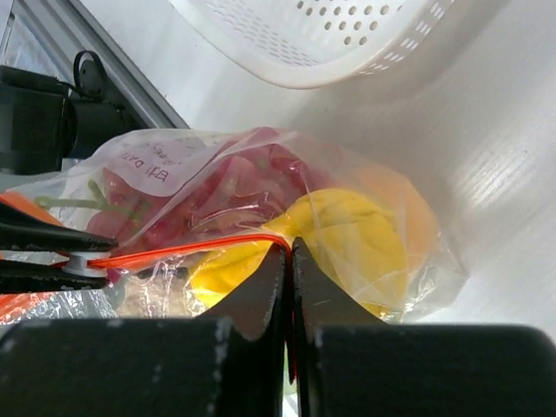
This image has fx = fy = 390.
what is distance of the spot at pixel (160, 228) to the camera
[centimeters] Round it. 18 centimeters.
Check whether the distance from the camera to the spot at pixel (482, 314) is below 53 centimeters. Yes.
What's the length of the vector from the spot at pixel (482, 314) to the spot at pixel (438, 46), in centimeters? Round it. 18 centimeters.
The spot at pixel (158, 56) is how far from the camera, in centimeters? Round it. 43 centimeters.
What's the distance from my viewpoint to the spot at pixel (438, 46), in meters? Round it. 0.27 meters.
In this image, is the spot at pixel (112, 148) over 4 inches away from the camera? Yes.
